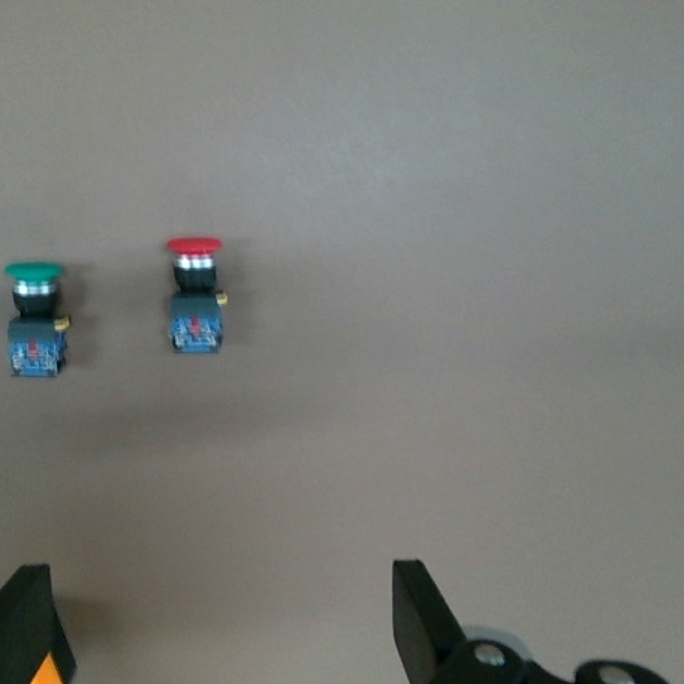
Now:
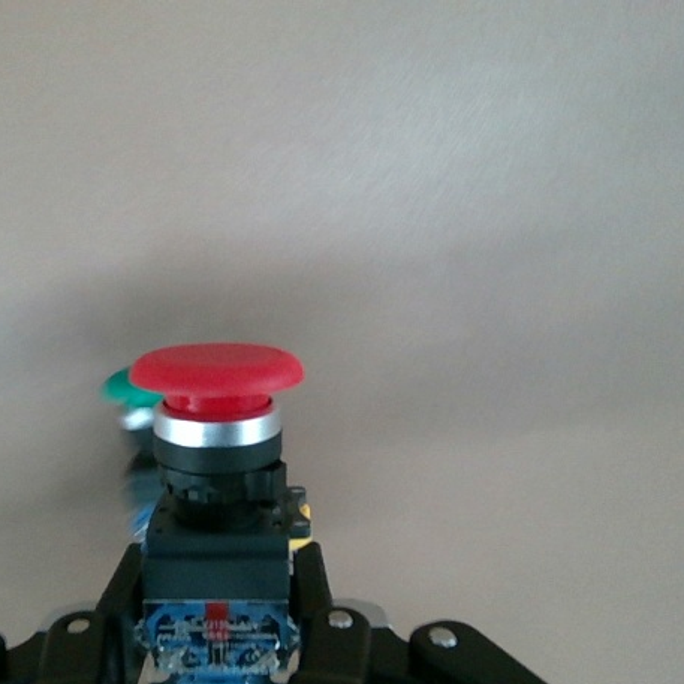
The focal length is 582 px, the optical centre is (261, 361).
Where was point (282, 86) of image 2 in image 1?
[137, 118]
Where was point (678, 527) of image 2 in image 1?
[326, 418]
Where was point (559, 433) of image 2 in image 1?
[266, 350]
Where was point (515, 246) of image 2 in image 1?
[254, 236]
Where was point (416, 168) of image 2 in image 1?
[205, 181]
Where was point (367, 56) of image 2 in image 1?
[186, 112]
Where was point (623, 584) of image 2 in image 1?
[293, 448]
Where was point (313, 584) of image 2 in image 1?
on the gripper
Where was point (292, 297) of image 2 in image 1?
[125, 240]
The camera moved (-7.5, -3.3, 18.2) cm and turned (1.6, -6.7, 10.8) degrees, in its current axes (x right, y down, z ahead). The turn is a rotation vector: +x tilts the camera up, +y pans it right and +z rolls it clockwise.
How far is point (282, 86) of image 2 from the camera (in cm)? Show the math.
Match in image 1: (137, 118)
Lens distortion: small
With the camera's turn undone = (137, 118) rotated by (-1.6, 6.7, -10.8) degrees = (167, 162)
Disparity in x = 167 - 282 = -115 px
Pixels from centre = 167 - 261 = -94 px
Depth = (focal length * move right - pixels from centre * move ahead) / disparity = (582 * (-7.5) - (-94) * 18.2) / (-115) = (-4365 - (-1710.8)) / (-115) = -2654.2 / (-115) = 23.1 cm
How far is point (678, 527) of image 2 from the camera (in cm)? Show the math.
Match in image 1: (326, 418)
Lens distortion: small
With the camera's turn undone = (326, 418) rotated by (-1.6, 6.7, -10.8) degrees = (407, 416)
Disparity in x = 407 - 678 = -271 px
Pixels from centre = 407 - 261 = 146 px
Depth = (focal length * move right - pixels from centre * move ahead) / disparity = (582 * (-7.5) - 146 * 18.2) / (-271) = (-4365 - 2657.2) / (-271) = -7022.2 / (-271) = 25.9 cm
